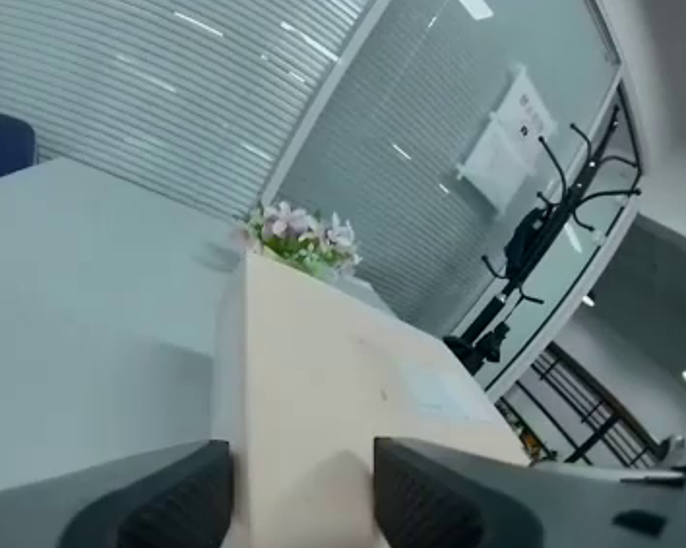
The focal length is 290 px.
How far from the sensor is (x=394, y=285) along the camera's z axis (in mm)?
1126

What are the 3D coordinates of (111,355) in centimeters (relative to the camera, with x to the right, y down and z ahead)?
(-21.7, 7.6, 21.7)

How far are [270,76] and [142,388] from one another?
29.32 inches

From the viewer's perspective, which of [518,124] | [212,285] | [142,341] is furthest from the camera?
[518,124]

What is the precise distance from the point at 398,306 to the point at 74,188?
1110mm

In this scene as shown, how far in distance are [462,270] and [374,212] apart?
0.522 meters

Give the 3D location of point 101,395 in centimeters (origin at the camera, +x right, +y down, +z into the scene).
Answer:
(-19.6, 10.0, 17.8)

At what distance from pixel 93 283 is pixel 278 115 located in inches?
24.27

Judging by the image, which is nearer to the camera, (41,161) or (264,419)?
(264,419)

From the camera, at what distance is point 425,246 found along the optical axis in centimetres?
109.2

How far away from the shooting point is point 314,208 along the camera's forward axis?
0.865m

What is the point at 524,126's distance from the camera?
977mm

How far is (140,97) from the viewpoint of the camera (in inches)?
21.47

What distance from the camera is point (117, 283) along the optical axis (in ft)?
0.986

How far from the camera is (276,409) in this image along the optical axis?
100 mm

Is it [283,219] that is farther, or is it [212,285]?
[283,219]

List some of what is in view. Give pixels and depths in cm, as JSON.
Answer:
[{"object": "folder", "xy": [305, 438], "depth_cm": 9.8}]

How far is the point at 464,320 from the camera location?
1.372 m
